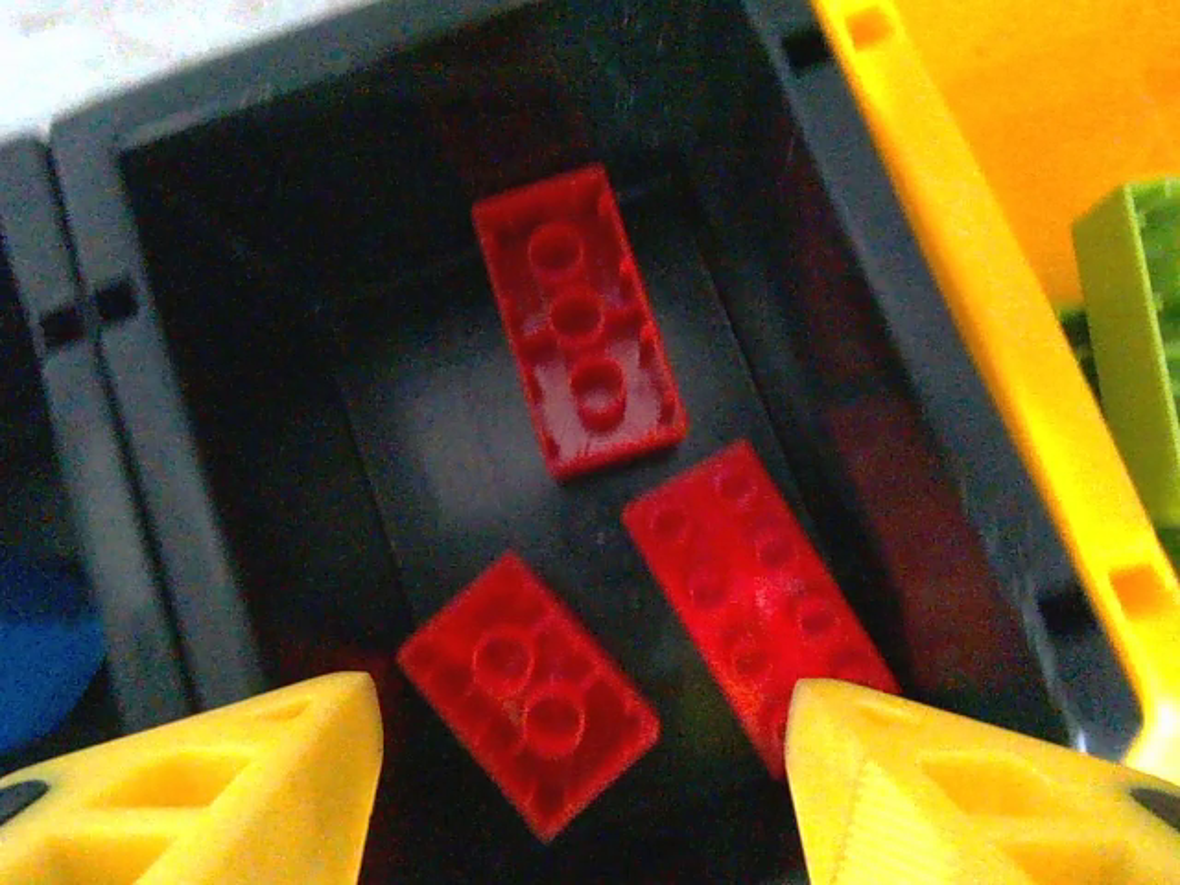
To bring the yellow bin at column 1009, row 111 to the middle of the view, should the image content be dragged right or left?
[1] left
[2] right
1
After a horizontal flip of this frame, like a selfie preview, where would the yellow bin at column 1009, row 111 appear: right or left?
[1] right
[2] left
2
